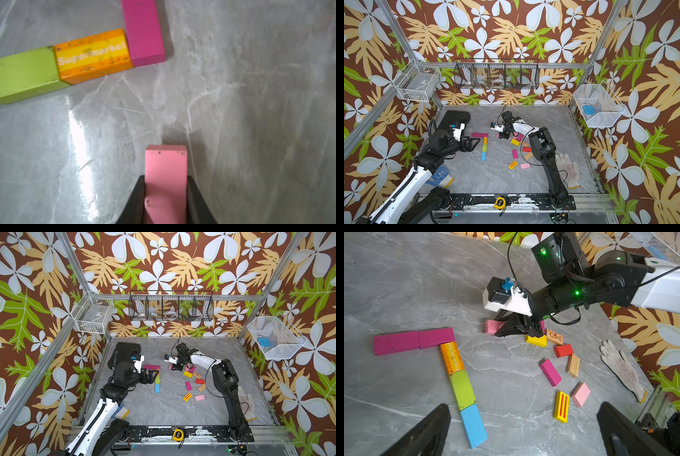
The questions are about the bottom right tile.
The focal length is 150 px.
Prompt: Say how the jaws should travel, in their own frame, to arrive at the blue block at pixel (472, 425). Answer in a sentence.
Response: Shift 8.5 centimeters to the left, 16.8 centimeters down and 9.7 centimeters forward.

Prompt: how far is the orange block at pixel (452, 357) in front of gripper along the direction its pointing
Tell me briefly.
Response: About 17.2 centimeters along the axis.

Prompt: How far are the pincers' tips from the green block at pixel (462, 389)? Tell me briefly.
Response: About 21.7 centimeters from the green block at pixel (462, 389).

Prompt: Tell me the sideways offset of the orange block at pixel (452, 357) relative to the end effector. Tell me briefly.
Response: Close to 13.6 centimeters to the left.

